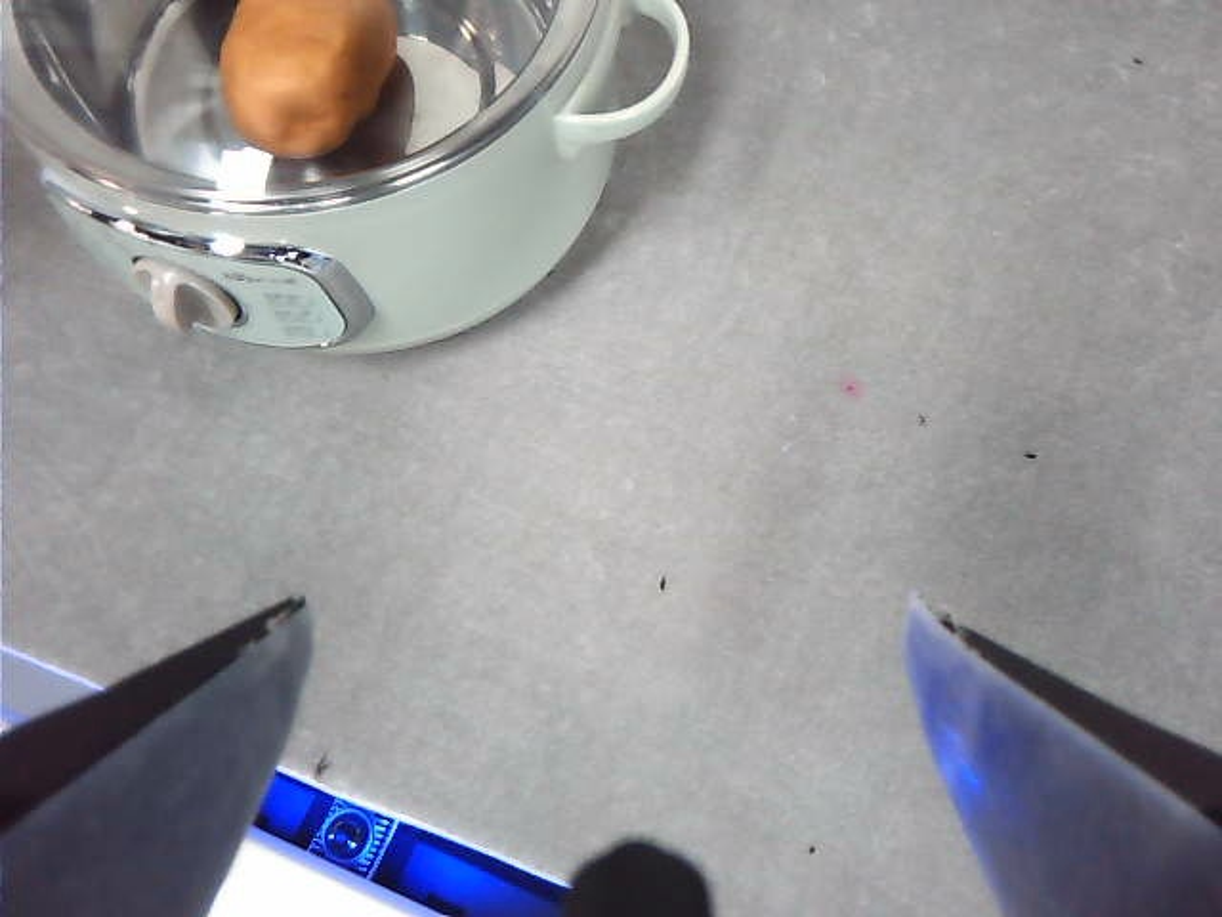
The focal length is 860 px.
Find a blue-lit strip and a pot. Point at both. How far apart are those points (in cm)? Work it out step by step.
Blue-lit strip: at (361, 841), depth ≈ 5.3 cm
Pot: at (440, 230), depth ≈ 31.8 cm
Gap across the image ≈ 11.9 cm
Depth gap = 31.8 − 5.3 = 26.5 cm
Distance = √(gap across the image² + depth gap²) = √(11.9² + 26.5²) = 29.0 cm
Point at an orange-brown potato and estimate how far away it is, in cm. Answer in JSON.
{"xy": [306, 71], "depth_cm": 34.2}
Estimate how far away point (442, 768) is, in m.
0.08
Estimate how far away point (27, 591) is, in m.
0.38
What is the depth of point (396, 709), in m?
0.37
